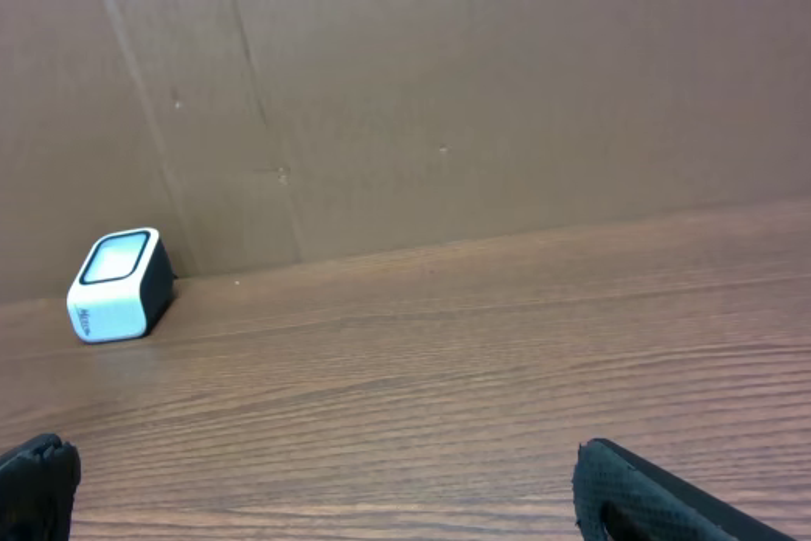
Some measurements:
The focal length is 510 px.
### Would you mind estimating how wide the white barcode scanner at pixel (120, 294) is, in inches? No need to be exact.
5

